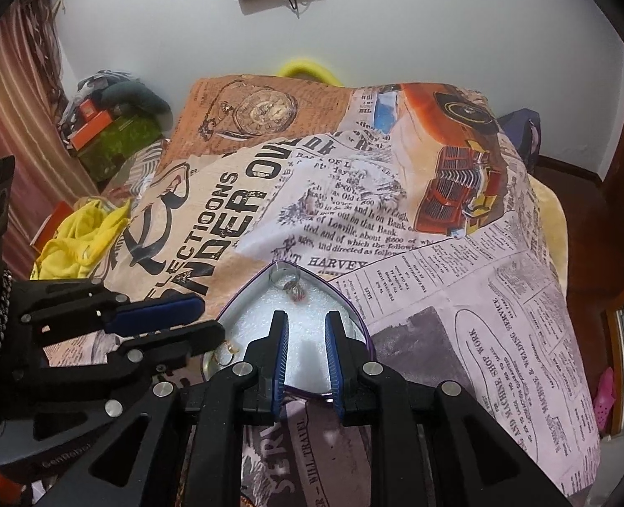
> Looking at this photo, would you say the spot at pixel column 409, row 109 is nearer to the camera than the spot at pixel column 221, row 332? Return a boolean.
false
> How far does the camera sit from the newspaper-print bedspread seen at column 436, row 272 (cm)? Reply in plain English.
The range from the camera to the newspaper-print bedspread seen at column 436, row 272 is 17.9 centimetres.
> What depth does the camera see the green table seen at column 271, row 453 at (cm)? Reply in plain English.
No green table in view, so I can't say.
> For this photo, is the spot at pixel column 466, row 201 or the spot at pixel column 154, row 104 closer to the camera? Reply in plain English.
In this photo, of the spot at pixel column 466, row 201 and the spot at pixel column 154, row 104, the one closer to the camera is the spot at pixel column 466, row 201.
